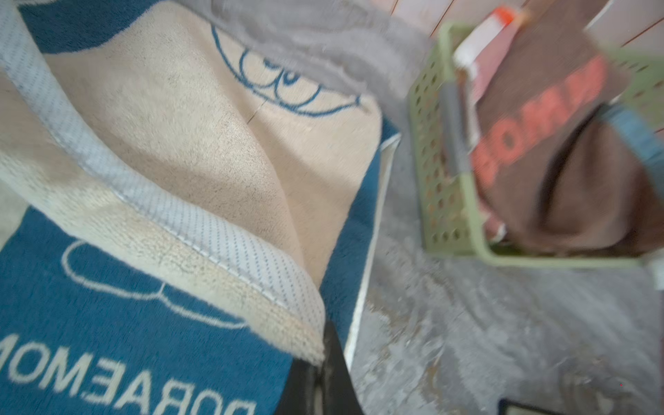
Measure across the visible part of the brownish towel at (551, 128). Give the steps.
Actual size: about 17.9 cm
Opposite edges: (523, 28), (585, 250)
Size in pixels = sqrt((585 - 523)^2 + (250 - 28)^2) = 230 px
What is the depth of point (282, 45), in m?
0.282
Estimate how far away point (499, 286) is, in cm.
25.2
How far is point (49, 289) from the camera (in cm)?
15.6
